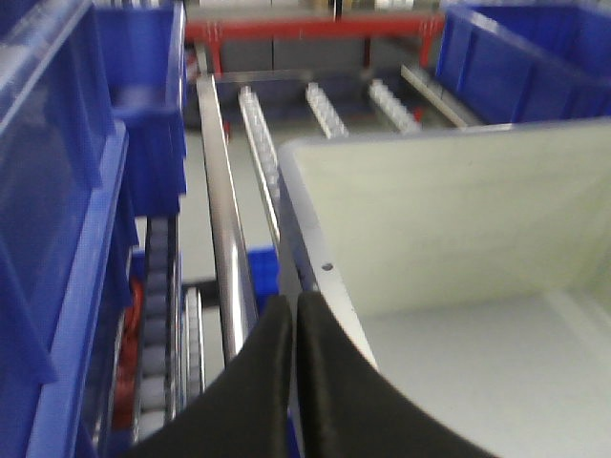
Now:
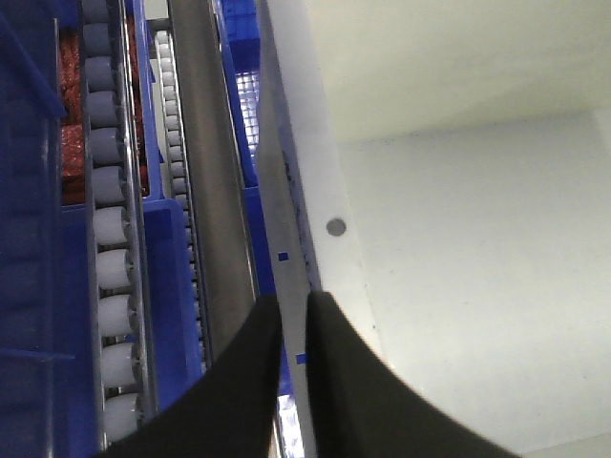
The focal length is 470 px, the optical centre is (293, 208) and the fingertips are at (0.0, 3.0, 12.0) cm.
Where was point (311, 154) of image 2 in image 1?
[312, 237]
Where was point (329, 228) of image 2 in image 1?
[323, 267]
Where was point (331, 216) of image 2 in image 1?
[324, 262]
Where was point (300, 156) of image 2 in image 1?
[306, 239]
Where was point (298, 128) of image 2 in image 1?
[304, 226]
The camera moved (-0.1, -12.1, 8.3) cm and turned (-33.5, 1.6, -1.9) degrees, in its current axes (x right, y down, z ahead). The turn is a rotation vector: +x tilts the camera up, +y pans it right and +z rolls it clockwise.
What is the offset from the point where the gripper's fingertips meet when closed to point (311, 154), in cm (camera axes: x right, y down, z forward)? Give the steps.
Same point in image 1: (312, 237)
Lens distortion: small
Without the rotation = (312, 237) rotated by (33.5, -1.6, 1.9) degrees = (304, -62)
Shift in y = -62 − 154 = -216 px
Pixels from centre = -62 − 208 = -270 px
Depth = (focal length × move down − pixels from centre × move ahead) / shift = (470 × (-12.1) − (-270) × 8.3) / (-216) = (-5687 − (-2241)) / (-216) = -3446 / (-216) = 16.0 cm
Right of the camera = (x − centre x) × depth / focal length = (311 − 293) × 16.0 / 470 = 0.6 cm
Down from the camera = (y − centre y) × depth / focal length = (154 − 208) × 16.0 / 470 = -1.8 cm
Offset = (right, down, depth) − fingertips = (0.6, -1.8, 16.0) − (0.0, 3.0, 12.0) = (0.6, -4.8, 4.0) cm
Would closing now pinch that exact spot? no
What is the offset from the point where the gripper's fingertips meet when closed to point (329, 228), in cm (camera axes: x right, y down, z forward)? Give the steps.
Same point in image 1: (323, 267)
Lens distortion: small
Without the rotation = (323, 267) rotated by (33.5, -1.6, 1.9) degrees = (315, -24)
Shift in y = -24 − 228 = -252 px
Pixels from centre = -24 − 208 = -232 px
Depth = (focal length × move down − pixels from centre × move ahead) / shift = (470 × (-12.1) − (-232) × 8.3) / (-252) = (-5687 − (-1925.6)) / (-252) = -3761.4 / (-252) = 14.9 cm
Right of the camera = (x − centre x) × depth / focal length = (329 − 293) × 14.9 / 470 = 1.1 cm
Down from the camera = (y − centre y) × depth / focal length = (228 − 208) × 14.9 / 470 = 0.6 cm
Offset = (right, down, depth) − fingertips = (1.1, 0.6, 14.9) − (0.0, 3.0, 12.0) = (1.1, -2.4, 2.9) cm
Would closing now pinch that exact spot? no
